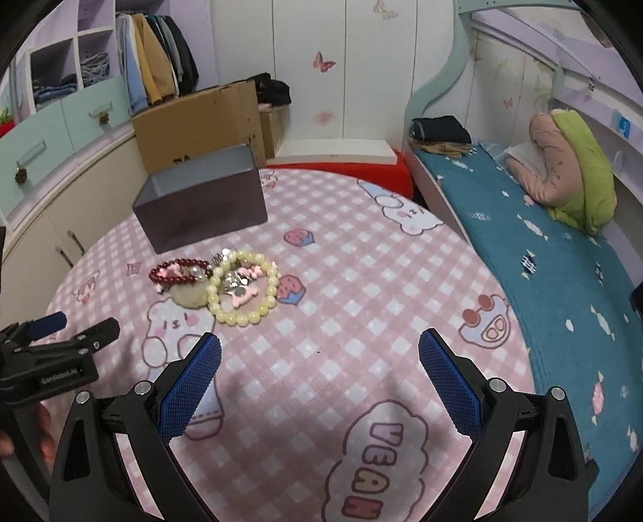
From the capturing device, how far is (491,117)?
1105 mm

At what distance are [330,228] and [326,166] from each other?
3.411 ft

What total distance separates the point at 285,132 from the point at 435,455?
5.308ft

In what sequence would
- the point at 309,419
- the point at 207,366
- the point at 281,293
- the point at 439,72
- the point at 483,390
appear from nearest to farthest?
1. the point at 483,390
2. the point at 207,366
3. the point at 309,419
4. the point at 281,293
5. the point at 439,72

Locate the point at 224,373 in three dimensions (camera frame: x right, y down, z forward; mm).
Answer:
(-66, 75, 158)

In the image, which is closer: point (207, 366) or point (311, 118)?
point (207, 366)

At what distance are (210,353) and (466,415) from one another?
0.105 m

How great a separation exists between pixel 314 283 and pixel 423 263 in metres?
0.105

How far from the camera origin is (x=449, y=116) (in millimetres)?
1098

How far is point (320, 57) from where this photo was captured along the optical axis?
102.0cm

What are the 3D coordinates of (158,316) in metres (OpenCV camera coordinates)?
(-0.145, 0.044, 0.191)

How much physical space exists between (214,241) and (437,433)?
0.272 meters

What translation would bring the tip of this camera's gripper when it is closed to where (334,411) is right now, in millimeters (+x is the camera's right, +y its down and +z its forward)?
(10, 54, 9)

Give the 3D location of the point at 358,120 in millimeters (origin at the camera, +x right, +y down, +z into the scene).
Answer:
(253, -894, 1304)

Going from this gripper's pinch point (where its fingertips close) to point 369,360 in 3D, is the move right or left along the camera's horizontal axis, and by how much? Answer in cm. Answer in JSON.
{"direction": "right", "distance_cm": 3.5}

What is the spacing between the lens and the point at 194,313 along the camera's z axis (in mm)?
193

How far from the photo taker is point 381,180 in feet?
4.005

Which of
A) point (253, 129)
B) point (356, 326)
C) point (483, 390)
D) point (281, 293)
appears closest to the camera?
point (483, 390)

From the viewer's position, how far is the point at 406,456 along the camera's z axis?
0.367ft

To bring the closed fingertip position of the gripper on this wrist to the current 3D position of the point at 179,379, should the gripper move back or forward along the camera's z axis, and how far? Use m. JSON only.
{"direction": "back", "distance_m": 0.056}

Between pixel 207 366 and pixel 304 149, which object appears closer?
pixel 207 366

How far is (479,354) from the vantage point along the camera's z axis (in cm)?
15.3

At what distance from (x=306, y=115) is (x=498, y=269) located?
1.309m

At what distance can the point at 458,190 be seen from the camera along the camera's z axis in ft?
2.857

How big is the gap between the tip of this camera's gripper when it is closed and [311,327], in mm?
54

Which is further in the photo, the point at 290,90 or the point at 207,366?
the point at 290,90

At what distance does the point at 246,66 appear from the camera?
1.044m
